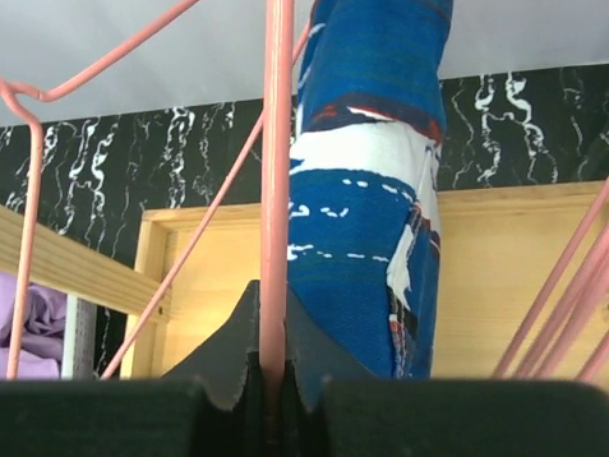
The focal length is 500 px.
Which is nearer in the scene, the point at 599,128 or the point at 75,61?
the point at 599,128

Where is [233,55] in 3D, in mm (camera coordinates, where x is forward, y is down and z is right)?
(643, -225, -93)

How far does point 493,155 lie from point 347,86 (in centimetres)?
49.2

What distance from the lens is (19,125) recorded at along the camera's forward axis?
82.8 cm

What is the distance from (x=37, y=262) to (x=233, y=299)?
0.27m

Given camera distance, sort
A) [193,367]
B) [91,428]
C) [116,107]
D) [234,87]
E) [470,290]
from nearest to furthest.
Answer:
[91,428], [193,367], [470,290], [234,87], [116,107]

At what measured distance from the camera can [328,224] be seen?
7.02 inches

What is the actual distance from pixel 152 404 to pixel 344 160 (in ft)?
0.52

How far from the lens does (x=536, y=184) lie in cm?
60.6

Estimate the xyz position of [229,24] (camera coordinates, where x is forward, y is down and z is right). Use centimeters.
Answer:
(58.7, -24.3, -9.0)

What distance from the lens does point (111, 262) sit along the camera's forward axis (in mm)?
521

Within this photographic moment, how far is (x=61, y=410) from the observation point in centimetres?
3.2

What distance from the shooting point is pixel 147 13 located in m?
0.57

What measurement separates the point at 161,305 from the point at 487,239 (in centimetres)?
40.3

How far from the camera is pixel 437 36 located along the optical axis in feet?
0.67

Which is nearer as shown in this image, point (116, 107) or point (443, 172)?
point (443, 172)

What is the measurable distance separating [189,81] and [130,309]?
13.12 inches

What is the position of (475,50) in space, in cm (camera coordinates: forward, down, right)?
(62.7, -22.1, 21.2)

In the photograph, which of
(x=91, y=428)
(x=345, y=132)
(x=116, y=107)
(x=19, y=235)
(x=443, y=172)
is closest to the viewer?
(x=91, y=428)

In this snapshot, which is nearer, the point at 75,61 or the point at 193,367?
the point at 193,367

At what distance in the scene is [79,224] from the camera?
0.73 m

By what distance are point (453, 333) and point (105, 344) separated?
44.5 cm

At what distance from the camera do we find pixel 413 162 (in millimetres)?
191
